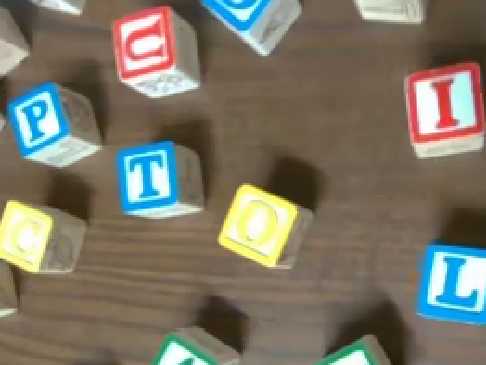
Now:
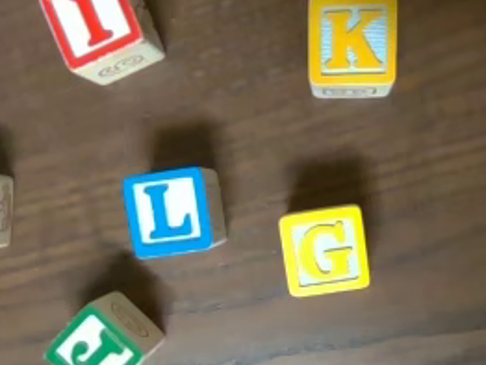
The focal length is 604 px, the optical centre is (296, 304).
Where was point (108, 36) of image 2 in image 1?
[454, 123]
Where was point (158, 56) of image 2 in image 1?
[478, 146]
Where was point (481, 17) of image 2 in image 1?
out of view
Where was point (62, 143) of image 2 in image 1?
[366, 196]
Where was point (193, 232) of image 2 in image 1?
[476, 307]
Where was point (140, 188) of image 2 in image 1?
[440, 255]
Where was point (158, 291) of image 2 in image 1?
[408, 345]
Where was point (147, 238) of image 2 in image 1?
[433, 299]
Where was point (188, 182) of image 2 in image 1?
out of view
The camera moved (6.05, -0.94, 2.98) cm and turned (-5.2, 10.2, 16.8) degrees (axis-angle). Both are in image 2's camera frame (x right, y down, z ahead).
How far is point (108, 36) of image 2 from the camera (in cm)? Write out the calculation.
Match in image 1: (454, 123)
Lens distortion: small
With the camera's turn undone = (454, 123) rotated by (5.2, -10.2, -16.8) degrees = (281, 44)
Shift in x = 281 - 108 = 173 px
Pixels from centre = 281 - 296 = -15 px
Depth = (focal length × move right - pixels from centre × move ahead) / shift = (604 × 6.05 - (-15) × 2.98) / 173 = (3654.2 - (-44.7)) / 173 = 3698.9 / 173 = 21.4 cm
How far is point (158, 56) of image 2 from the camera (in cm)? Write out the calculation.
Match in image 1: (478, 146)
Lens distortion: small
With the camera's turn undone = (478, 146) rotated by (5.2, -10.2, -16.8) degrees = (310, 61)
Shift in x = 310 - 158 = 152 px
Pixels from centre = 310 - 296 = 14 px
Depth = (focal length × move right - pixels from centre × move ahead) / shift = (604 × 6.05 - 14 × 2.98) / 152 = (3654.2 - 41.72) / 152 = 3612.48 / 152 = 23.8 cm
